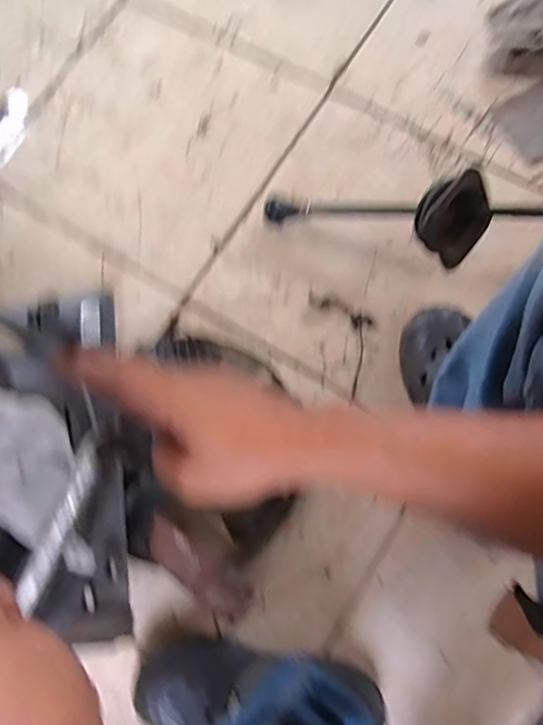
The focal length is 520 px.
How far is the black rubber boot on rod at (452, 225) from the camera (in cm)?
64.6
